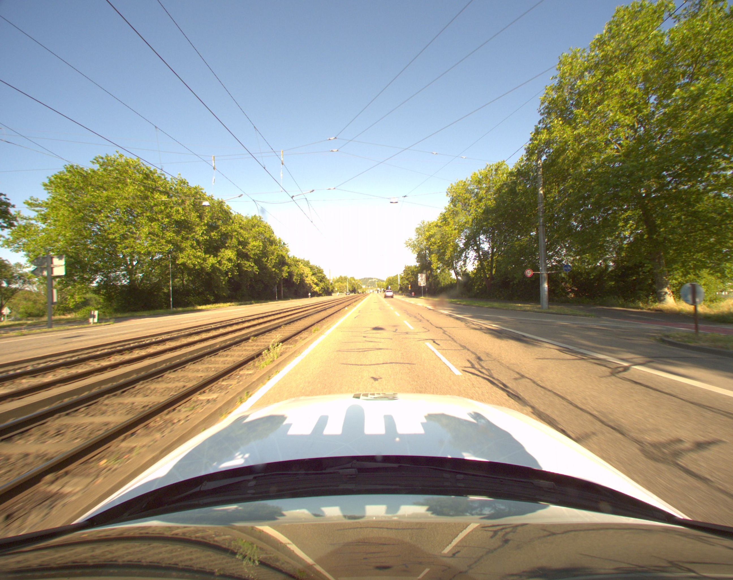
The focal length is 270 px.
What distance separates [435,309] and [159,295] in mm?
37221

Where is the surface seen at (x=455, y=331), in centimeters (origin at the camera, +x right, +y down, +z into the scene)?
(312, 158, 1020)

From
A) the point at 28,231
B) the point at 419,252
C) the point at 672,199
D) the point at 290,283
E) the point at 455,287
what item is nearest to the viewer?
the point at 672,199

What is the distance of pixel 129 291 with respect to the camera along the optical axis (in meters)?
32.3

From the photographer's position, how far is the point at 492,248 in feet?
107

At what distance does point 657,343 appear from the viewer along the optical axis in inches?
288

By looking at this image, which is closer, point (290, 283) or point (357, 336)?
point (357, 336)

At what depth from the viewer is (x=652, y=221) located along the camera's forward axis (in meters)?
18.0

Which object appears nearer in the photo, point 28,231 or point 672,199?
point 672,199

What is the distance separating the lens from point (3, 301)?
72.1m

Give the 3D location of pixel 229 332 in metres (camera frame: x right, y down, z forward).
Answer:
(-5.88, 1.78, 11.30)

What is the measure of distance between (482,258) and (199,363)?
34302 millimetres

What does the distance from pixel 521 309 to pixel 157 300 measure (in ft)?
140

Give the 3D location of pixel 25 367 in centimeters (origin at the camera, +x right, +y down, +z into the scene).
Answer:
(-815, 183, 645)

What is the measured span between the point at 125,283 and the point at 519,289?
4660cm

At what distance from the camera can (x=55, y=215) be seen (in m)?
24.2

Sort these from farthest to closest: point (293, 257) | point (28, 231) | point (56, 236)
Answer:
point (293, 257), point (28, 231), point (56, 236)

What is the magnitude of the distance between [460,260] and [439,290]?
22.2 meters

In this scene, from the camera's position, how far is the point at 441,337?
8965 millimetres

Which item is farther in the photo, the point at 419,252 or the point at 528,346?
the point at 419,252

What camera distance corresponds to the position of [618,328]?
1011 centimetres

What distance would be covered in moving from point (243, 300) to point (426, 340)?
5347 centimetres

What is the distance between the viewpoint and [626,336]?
8.44 m
